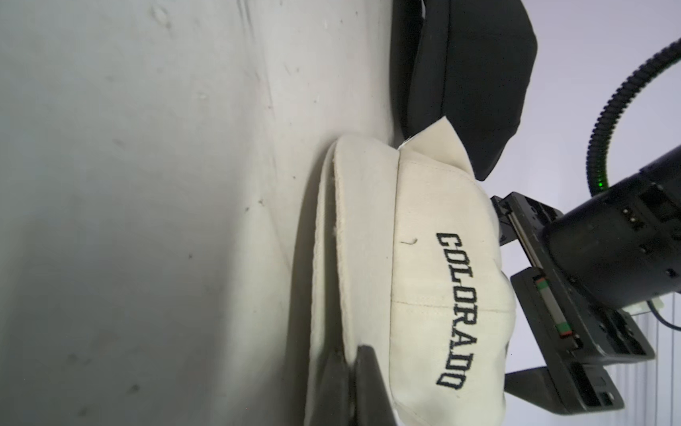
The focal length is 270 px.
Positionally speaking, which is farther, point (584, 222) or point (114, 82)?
point (584, 222)

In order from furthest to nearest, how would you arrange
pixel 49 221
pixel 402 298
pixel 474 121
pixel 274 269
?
pixel 474 121, pixel 402 298, pixel 274 269, pixel 49 221

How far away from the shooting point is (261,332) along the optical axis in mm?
103

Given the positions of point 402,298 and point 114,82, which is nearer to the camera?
point 114,82

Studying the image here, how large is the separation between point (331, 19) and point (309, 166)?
0.226ft

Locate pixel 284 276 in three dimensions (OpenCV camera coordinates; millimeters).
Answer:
(-23, 24, 112)

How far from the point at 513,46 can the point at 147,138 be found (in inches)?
11.76

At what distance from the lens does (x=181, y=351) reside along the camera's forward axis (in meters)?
0.074

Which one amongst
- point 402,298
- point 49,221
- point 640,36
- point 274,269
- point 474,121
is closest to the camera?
point 49,221

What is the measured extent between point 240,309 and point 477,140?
0.275m

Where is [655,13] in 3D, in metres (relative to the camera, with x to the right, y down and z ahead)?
(0.439, -0.258, 0.354)

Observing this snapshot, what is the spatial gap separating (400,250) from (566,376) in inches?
4.19

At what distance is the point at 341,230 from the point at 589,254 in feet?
0.481

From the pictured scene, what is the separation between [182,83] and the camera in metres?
0.068

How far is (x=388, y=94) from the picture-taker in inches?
8.75

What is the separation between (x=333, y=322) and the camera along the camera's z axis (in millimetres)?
94

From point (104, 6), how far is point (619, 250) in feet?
0.706

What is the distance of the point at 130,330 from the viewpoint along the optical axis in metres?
0.062

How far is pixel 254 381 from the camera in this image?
0.330 ft

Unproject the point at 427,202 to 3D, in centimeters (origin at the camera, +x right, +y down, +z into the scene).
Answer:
(5.4, -0.6, 16.4)

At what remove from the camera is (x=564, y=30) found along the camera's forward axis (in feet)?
1.310

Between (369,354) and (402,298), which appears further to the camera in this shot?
(402,298)

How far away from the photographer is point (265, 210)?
3.88 inches
